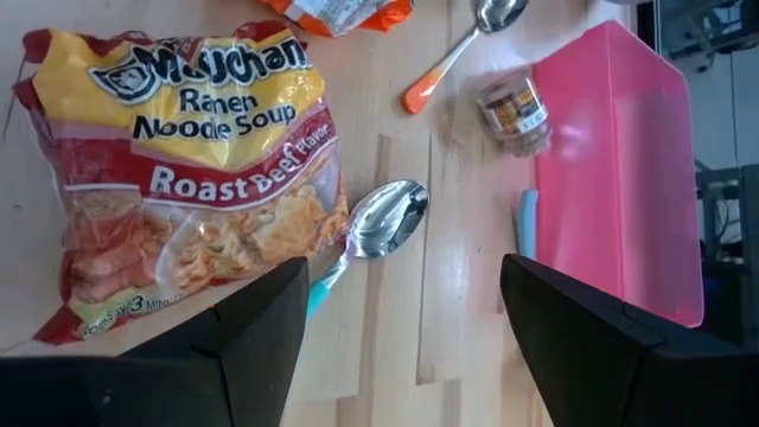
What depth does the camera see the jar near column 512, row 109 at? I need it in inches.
10.9 in
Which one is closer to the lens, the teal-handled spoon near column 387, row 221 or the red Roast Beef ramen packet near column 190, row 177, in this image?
the red Roast Beef ramen packet
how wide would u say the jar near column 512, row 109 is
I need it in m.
0.040 m
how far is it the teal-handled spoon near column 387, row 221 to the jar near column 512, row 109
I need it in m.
0.133 m
